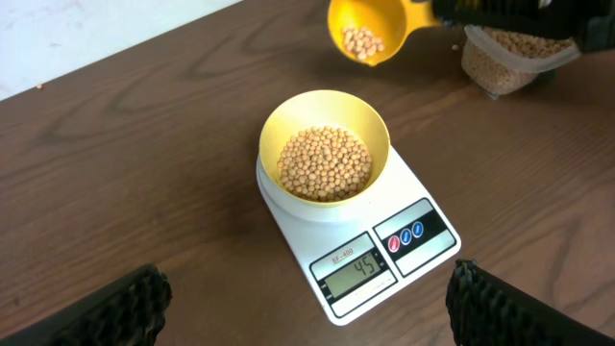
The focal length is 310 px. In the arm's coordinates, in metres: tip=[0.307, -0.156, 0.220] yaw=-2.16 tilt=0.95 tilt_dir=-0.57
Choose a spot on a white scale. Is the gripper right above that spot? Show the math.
White scale: pixel (368, 244)
Where the gripper would land: (313, 323)
Gap right in the picture: about 0.054 m
Gap up in the picture: about 0.070 m
Picture right, in the arm's axes = (cos(yaw), sin(yaw)) = (cos(-2.16), sin(-2.16)) = (-0.556, -0.831)
Picture up, in the arm's axes = (-sin(yaw), cos(yaw)) = (0.831, -0.556)
Move = gap right * picture right + gap up * picture up = 0.054 * (-0.556, -0.831) + 0.070 * (0.831, -0.556) = (0.028, -0.084) m
Goal = tip + move = (0.307, -0.156) + (0.028, -0.084) = (0.335, -0.240) m
Length of the move = sqrt(0.028^2 + (-0.084)^2) = 0.089 m
Lined up (within 0.02 m)? 0.089 >= 0.02, so no
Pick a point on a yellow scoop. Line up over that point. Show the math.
Yellow scoop: pixel (391, 17)
Where the gripper would land: (313, 323)
Gap right in the picture: about 0.060 m
Gap up in the picture: about 0.200 m
Picture right, in the arm's axes = (cos(yaw), sin(yaw)) = (cos(-2.16), sin(-2.16)) = (-0.556, -0.831)
Picture up, in the arm's axes = (-sin(yaw), cos(yaw)) = (0.831, -0.556)
Move = gap right * picture right + gap up * picture up = 0.060 * (-0.556, -0.831) + 0.200 * (0.831, -0.556) = (0.133, -0.161) m
Goal = tip + move = (0.307, -0.156) + (0.133, -0.161) = (0.440, -0.317) m
Length of the move = sqrt(0.133^2 + (-0.161)^2) = 0.209 m
Lined up before moving (within 0.02 m)? 0.209 >= 0.02, so no
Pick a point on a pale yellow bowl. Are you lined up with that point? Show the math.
Pale yellow bowl: pixel (319, 107)
Where the gripper would land: (313, 323)
Gap right in the picture: about 0.006 m
Gap up in the picture: about 0.198 m
Picture right, in the arm's axes = (cos(yaw), sin(yaw)) = (cos(-2.16), sin(-2.16)) = (-0.556, -0.831)
Picture up, in the arm's axes = (-sin(yaw), cos(yaw)) = (0.831, -0.556)
Move = gap right * picture right + gap up * picture up = 0.006 * (-0.556, -0.831) + 0.198 * (0.831, -0.556) = (0.161, -0.115) m
Goal = tip + move = (0.307, -0.156) + (0.161, -0.115) = (0.468, -0.271) m
Length of the move = sqrt(0.161^2 + (-0.115)^2) = 0.198 m
Lined up (within 0.02 m)? 0.198 >= 0.02, so no
